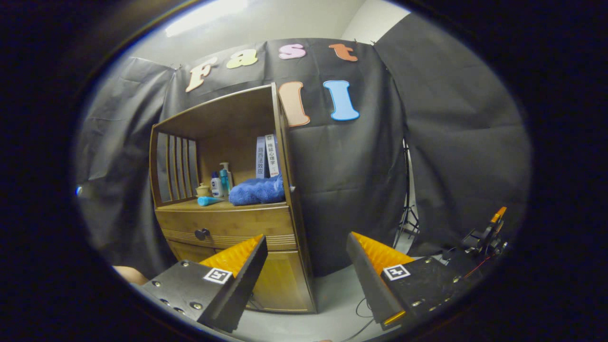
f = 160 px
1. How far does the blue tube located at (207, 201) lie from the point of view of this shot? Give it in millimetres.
427 millimetres
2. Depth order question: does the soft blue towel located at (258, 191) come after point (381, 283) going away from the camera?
yep
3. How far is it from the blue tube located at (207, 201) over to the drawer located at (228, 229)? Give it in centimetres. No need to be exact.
14 centimetres
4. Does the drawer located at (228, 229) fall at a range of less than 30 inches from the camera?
yep
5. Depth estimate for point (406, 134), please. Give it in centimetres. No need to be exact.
80 centimetres
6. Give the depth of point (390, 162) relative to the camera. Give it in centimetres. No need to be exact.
79 centimetres
